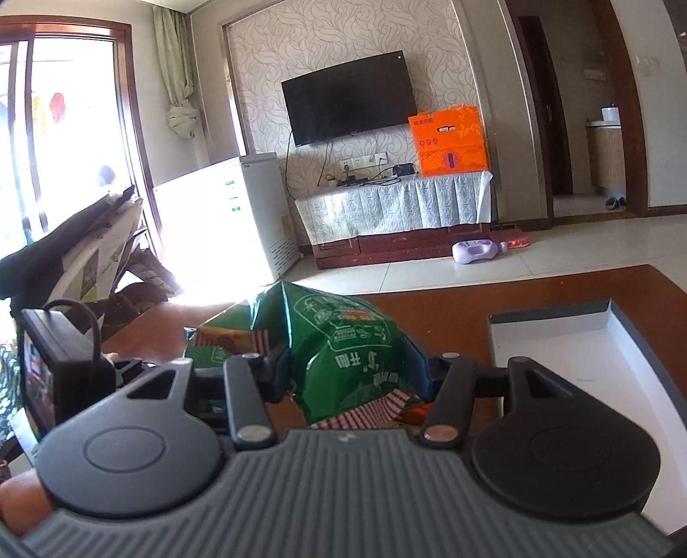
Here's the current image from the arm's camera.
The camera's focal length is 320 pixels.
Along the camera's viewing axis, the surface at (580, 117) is 2.53 metres out.
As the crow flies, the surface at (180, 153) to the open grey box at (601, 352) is 2.89 metres.
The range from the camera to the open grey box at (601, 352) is 0.27 metres.
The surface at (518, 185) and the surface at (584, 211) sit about 0.86 metres from each other.
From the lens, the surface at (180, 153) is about 2.33 metres away.
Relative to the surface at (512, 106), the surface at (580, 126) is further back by 0.78 metres.
